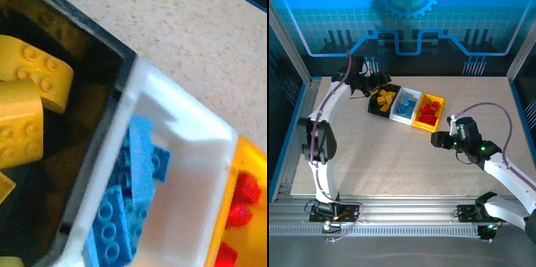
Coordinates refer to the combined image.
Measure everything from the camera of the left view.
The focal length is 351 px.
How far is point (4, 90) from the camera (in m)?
0.213
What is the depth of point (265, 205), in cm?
39.0
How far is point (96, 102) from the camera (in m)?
0.232
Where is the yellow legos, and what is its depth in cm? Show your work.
Location: (13, 120)
Edges: (6, 82), (23, 164)
Size in the image = sqrt((23 - 6)**2 + (164 - 82)**2) = 84 px
Real size ~ 5.5 cm
Depth = focal length * real size / size in the image = 351 * 5.5 / 84 = 23.0 cm
